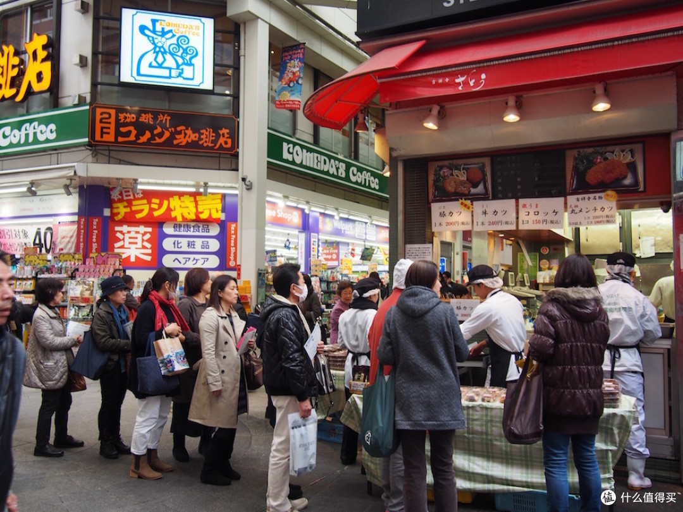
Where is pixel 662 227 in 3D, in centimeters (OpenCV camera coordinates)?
(474, -42, 789)

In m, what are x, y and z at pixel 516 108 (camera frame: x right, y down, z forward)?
(1.95, -1.65, 5.96)

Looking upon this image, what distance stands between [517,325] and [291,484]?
2.48 metres

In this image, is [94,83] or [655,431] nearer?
[655,431]

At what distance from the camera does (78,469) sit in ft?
17.5

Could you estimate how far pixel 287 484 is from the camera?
423cm

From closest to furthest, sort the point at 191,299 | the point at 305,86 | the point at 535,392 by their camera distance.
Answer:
the point at 535,392 < the point at 191,299 < the point at 305,86

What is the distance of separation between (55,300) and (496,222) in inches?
204

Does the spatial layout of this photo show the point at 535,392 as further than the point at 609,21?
No

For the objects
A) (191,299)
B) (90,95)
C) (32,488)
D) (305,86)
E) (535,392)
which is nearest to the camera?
(535,392)

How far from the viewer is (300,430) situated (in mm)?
4105

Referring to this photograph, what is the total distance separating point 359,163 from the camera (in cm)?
1731

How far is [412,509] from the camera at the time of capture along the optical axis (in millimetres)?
3625

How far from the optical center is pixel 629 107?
215 inches

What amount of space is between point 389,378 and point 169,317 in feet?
8.67

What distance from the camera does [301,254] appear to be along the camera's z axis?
598 inches

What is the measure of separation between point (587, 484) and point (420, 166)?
442cm

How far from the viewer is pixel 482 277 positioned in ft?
17.0

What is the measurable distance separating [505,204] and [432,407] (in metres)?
3.78

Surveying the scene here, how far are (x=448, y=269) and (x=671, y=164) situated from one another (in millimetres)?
3640

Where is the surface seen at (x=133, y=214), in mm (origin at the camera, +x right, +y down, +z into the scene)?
(-5024, -1002, 12914)

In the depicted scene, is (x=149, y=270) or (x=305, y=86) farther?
(x=305, y=86)

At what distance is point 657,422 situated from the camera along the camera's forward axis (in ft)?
17.6
